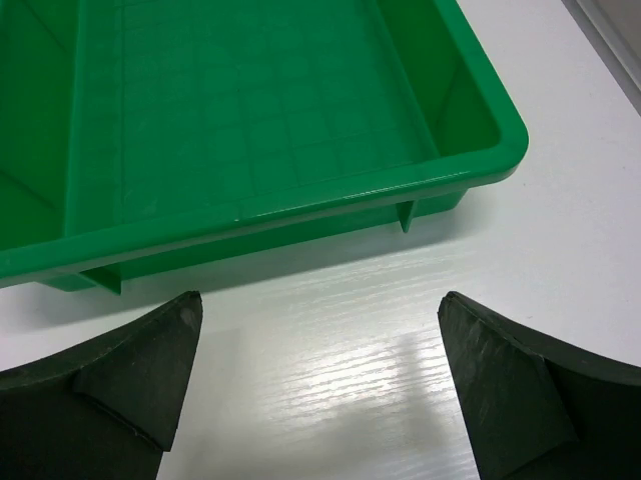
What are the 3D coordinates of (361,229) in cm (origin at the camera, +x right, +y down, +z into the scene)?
(1.8, -0.8, 21.2)

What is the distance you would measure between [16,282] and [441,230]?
19.3 centimetres

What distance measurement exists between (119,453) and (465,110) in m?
0.187

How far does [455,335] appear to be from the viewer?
5.26 inches

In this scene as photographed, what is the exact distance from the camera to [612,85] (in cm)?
25.0

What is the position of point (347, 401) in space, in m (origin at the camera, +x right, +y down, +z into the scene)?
(0.009, 0.071, 0.178)

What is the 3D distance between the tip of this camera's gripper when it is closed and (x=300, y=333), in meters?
0.048

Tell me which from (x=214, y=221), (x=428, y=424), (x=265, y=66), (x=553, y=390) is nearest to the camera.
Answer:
(x=553, y=390)

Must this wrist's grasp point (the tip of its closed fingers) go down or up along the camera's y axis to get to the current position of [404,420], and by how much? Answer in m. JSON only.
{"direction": "down", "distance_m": 0.056}

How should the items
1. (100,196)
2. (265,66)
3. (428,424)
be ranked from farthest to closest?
1. (265,66)
2. (100,196)
3. (428,424)

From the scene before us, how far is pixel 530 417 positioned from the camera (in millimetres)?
85

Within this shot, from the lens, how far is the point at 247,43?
10.74 inches

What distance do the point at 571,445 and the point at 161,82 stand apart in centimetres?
28.5

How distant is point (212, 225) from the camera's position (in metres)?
0.151

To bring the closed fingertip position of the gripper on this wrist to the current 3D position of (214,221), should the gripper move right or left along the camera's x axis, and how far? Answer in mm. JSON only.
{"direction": "left", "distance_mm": 41}

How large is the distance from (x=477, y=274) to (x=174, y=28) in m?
0.267

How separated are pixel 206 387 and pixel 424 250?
4.98 inches

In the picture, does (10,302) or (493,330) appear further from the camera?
(10,302)

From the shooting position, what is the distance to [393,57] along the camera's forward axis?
26.1 cm

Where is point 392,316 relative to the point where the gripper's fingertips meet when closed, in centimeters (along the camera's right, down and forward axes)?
(3.4, 1.3, 4.4)

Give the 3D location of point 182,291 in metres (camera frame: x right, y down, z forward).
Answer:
(-0.074, 0.024, 0.202)

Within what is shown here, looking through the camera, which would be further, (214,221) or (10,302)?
(10,302)

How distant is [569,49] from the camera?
26.4 centimetres

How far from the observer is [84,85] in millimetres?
263

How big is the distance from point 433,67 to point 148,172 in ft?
0.566

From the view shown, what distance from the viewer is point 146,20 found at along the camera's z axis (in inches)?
11.30
